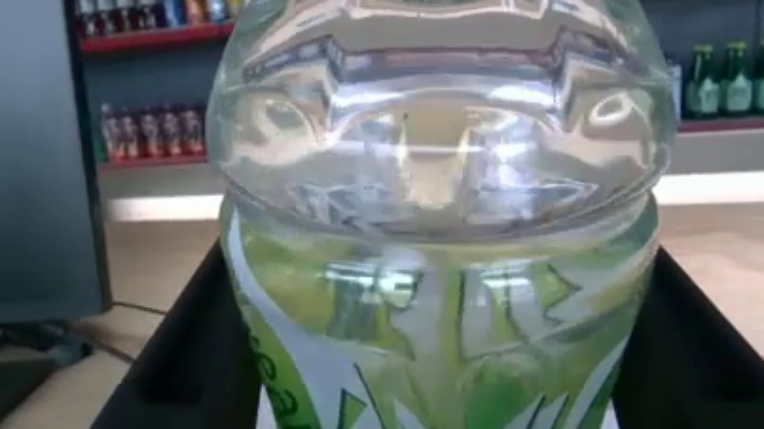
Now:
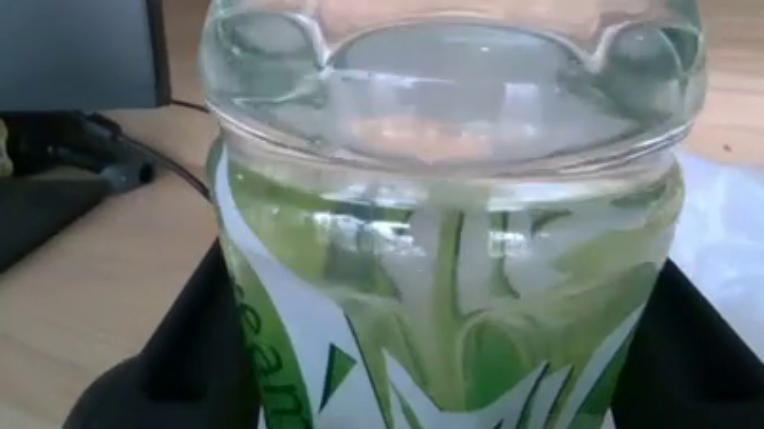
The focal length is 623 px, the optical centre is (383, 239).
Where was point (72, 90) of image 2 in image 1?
[34, 303]
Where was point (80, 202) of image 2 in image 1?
[29, 380]
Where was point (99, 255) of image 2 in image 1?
[51, 427]
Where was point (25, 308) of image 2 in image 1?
out of view
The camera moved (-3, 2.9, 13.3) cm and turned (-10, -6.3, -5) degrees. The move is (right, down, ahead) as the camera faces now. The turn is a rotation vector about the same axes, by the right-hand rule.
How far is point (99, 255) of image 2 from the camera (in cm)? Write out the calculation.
Match in image 1: (51, 427)
Lens distortion: small
Without the rotation = (51, 427) rotated by (10, 6.3, 5) degrees = (134, 283)
Parallax in x = 134 - 99 = 35 px
Pixels from centre = 134 - 383 = -249 px
Depth = (focal length × move right - pixels from centre × move ahead) / parallax = (623 × (-3) - (-249) × 13.3) / 35 = (-1869 - (-3311.7)) / 35 = 1442.7 / 35 = 41.2 cm
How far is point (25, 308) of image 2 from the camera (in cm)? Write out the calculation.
Match in image 1: out of view, so can't triangulate
Depth ≈ 36.6 cm
